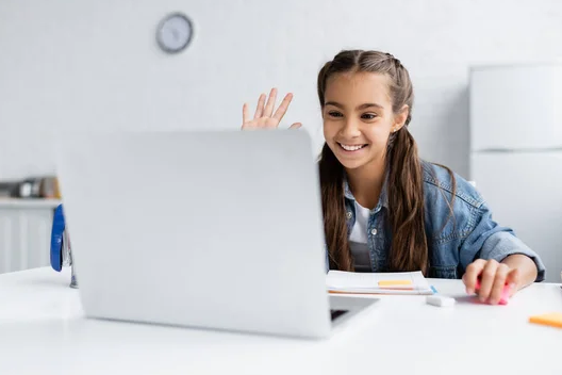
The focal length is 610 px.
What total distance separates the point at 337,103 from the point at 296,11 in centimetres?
230

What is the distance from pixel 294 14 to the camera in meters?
3.80

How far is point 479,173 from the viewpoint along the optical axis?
3.09 meters

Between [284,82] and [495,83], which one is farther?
[284,82]

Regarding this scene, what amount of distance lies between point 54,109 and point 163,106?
2.88 feet

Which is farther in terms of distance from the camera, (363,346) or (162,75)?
(162,75)

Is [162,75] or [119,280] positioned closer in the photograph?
[119,280]

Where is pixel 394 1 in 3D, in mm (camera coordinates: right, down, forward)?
(667, -1093, 3577)

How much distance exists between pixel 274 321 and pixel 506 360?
0.88ft

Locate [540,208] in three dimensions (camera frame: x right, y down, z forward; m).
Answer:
(1.29, 0.10, 3.02)

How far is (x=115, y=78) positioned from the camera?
4.24 metres

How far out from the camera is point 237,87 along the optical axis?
3.93m

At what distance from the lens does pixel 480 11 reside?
3439 mm

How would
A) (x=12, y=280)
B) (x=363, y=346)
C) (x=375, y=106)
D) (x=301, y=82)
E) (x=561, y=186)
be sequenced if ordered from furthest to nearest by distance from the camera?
(x=301, y=82) > (x=561, y=186) > (x=375, y=106) > (x=12, y=280) > (x=363, y=346)

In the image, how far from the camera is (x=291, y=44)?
381 cm

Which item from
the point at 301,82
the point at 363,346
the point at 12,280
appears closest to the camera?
the point at 363,346

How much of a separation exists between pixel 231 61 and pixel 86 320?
127 inches

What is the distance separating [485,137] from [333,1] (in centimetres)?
130

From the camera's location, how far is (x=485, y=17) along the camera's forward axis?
343cm

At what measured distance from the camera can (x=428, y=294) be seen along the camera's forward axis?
3.43 feet

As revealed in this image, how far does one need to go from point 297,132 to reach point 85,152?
1.01 ft

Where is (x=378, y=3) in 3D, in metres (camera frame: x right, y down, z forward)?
(0.58, -1.09, 3.61)

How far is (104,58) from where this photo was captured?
4268 millimetres
